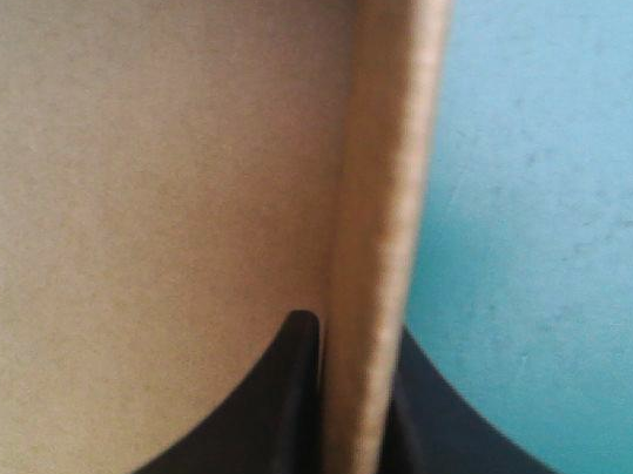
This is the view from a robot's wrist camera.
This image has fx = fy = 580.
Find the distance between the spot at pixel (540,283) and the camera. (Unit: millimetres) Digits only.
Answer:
179
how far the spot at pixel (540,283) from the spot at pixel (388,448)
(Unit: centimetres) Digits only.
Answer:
10.8
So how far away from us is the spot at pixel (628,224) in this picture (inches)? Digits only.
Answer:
6.8
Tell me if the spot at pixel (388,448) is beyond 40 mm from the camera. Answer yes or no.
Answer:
yes
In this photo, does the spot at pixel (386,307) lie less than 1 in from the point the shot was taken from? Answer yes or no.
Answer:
no
